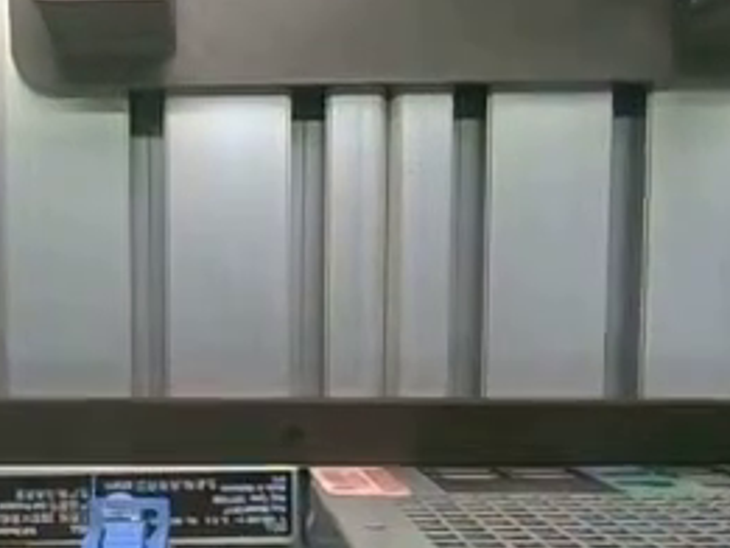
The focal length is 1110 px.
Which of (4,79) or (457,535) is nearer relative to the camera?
(457,535)

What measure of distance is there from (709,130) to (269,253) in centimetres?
11.3

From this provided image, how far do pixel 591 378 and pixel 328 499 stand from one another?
0.095m

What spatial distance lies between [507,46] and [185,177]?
84mm

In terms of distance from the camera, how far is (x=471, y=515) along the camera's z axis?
201 millimetres

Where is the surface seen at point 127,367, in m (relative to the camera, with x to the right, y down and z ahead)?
(-0.059, 0.023, 0.269)

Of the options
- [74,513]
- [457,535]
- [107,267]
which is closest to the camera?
[457,535]

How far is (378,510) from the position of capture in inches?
7.95

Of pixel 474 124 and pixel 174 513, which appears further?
pixel 474 124

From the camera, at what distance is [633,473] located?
0.837ft

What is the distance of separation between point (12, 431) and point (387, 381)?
0.305 ft

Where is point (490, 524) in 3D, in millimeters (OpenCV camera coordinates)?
(22, 44, 192)

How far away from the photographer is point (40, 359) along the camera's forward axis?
266 millimetres

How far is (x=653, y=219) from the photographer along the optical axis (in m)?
0.291

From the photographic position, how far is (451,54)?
11.03 inches

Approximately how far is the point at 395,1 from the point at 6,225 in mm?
108

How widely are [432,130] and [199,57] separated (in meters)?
0.060

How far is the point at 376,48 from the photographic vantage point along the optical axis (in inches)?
10.92

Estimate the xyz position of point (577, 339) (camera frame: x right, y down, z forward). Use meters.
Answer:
(0.052, 0.017, 0.286)

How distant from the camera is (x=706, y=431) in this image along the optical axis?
272mm

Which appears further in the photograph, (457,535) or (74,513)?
(74,513)

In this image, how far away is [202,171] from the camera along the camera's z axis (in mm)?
275

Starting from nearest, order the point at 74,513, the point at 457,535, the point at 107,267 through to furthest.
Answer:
the point at 457,535 → the point at 74,513 → the point at 107,267
